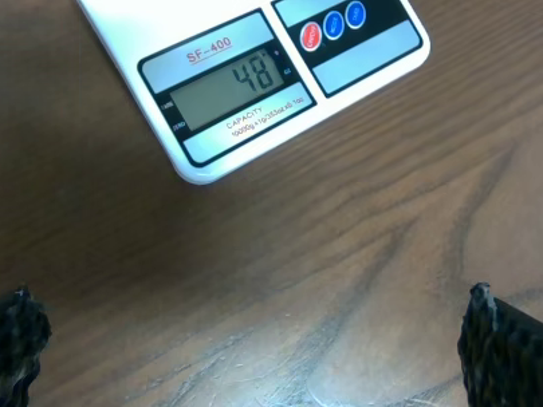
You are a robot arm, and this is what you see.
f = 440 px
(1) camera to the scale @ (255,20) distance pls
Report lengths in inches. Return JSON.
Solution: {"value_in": 8.3}
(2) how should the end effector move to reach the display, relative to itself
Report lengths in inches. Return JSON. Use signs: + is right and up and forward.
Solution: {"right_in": -0.2, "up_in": 0.8, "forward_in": 5.1}
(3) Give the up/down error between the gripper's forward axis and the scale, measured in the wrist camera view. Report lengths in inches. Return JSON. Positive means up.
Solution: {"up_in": 1.7}
